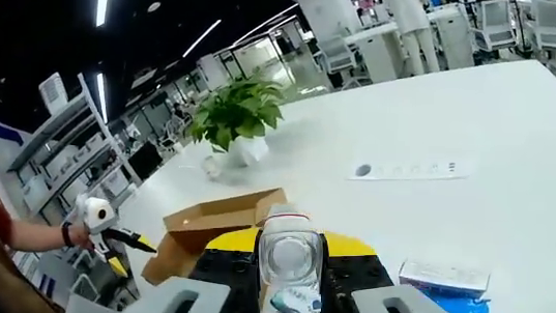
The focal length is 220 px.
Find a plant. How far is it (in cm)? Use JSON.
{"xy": [239, 109], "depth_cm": 71.9}
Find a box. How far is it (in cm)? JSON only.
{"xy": [193, 226], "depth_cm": 47.3}
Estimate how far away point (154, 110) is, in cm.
520.1
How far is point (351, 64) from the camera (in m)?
3.061
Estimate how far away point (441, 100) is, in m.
0.581
